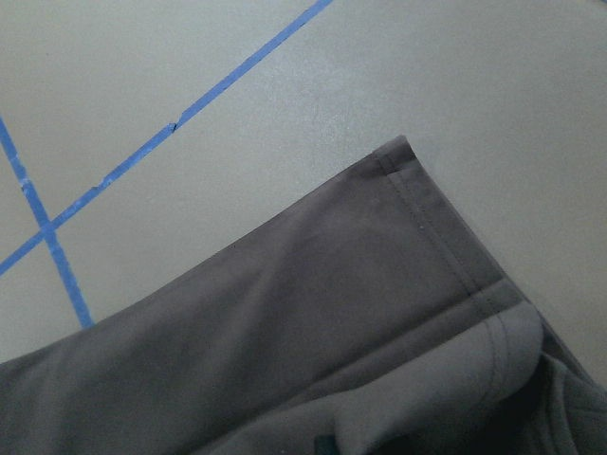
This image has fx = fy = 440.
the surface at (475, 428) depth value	21 cm
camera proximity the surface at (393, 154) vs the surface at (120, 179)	the surface at (393, 154)
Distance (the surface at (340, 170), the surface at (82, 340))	21 cm
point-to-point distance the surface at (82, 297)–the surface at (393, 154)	23 cm
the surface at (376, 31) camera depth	32 cm
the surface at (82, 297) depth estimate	31 cm
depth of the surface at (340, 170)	29 cm
